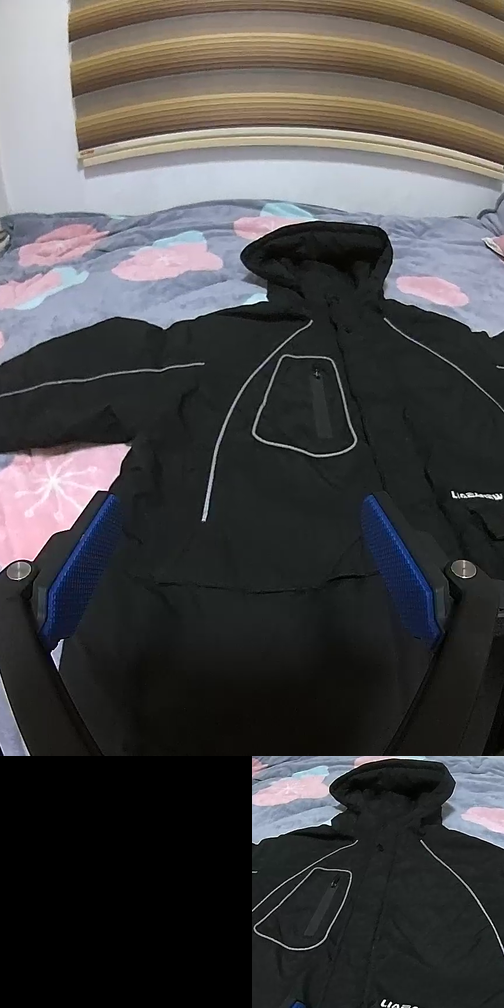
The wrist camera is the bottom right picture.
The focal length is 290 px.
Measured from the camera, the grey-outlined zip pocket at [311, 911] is 40 centimeters away.
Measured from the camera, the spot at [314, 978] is 30 centimeters away.
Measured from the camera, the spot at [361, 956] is 33 centimeters away.
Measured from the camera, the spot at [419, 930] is 36 centimeters away.
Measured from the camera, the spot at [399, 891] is 42 centimeters away.
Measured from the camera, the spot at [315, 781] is 82 centimeters away.
